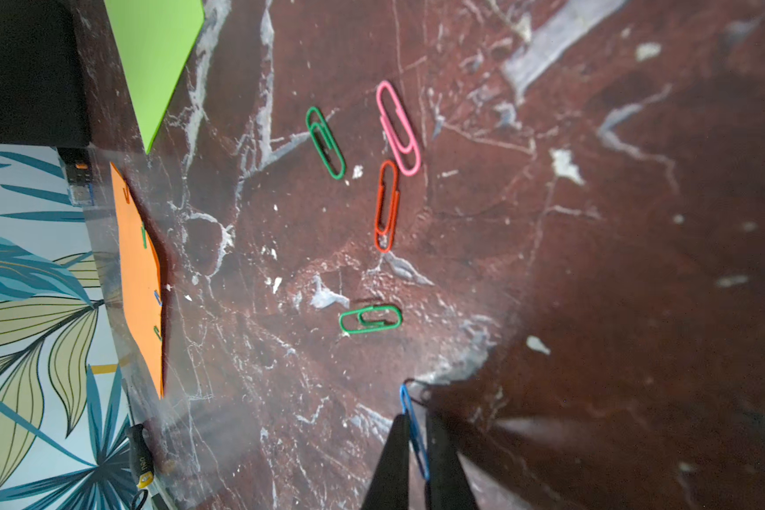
tell me up or down in the wrist image to point at the blue paperclip at pixel 418,445
=> Down.
In the gripper's frame of reference, is the green sheet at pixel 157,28 up or down from the jaws' axis, and how much?
=> Up: 12.6 centimeters.
what's the side-to-side gap from the fingers to the orange document
=> Left: 28.7 centimeters.
gripper pushed 12 centimeters where it points... still short of the orange document? (Y/N)
=> Y.
